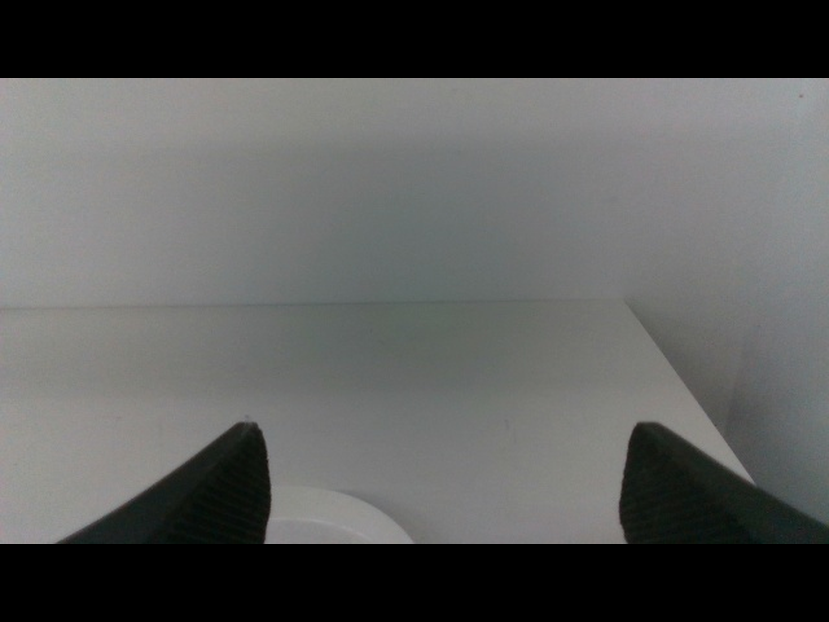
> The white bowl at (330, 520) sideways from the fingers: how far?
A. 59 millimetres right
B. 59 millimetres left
B
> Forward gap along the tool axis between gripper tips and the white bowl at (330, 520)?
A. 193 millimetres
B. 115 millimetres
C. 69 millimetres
A
